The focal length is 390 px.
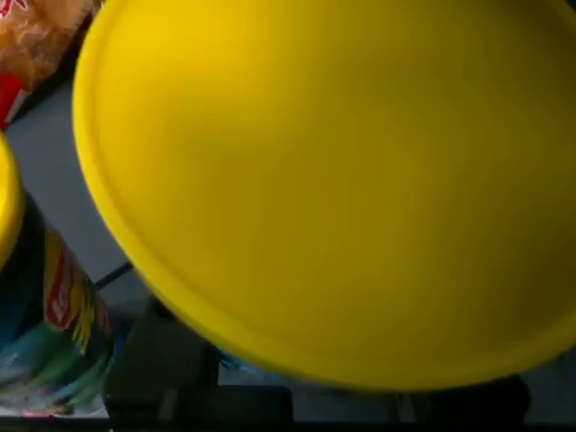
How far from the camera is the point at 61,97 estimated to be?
1.163ft

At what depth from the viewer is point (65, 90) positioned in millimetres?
359

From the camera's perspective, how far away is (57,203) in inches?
11.93

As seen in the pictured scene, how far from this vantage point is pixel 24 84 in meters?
0.32

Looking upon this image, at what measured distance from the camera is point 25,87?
1.059ft

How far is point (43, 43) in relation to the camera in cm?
31.1
